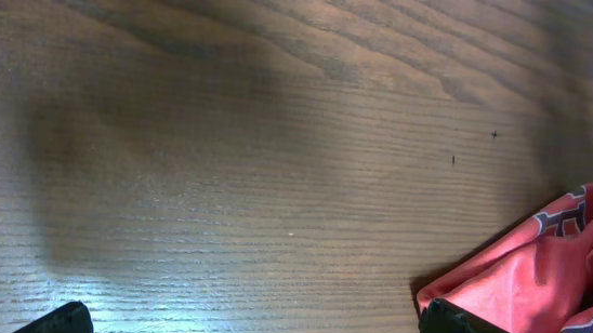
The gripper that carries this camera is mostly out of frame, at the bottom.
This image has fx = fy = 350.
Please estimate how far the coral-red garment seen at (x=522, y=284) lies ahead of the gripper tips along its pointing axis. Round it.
10 centimetres.
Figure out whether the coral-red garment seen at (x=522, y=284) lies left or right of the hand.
Right.
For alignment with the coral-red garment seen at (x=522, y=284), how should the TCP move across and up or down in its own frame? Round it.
17 centimetres right, 7 centimetres down.
